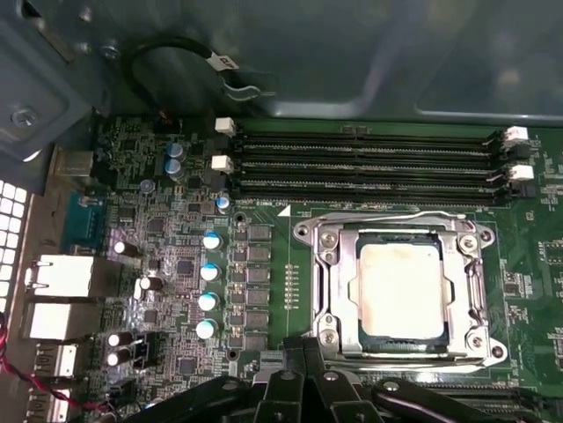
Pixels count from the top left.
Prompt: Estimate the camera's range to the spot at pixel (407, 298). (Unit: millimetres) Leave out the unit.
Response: 163

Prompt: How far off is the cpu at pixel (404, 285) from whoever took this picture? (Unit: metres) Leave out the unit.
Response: 0.164

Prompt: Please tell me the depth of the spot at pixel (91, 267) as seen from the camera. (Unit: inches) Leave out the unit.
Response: 5.7

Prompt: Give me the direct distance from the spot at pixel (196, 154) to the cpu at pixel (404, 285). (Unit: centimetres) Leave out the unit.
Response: 12.5

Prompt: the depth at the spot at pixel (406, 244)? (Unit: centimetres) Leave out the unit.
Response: 16.9

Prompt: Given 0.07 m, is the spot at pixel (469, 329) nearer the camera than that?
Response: no

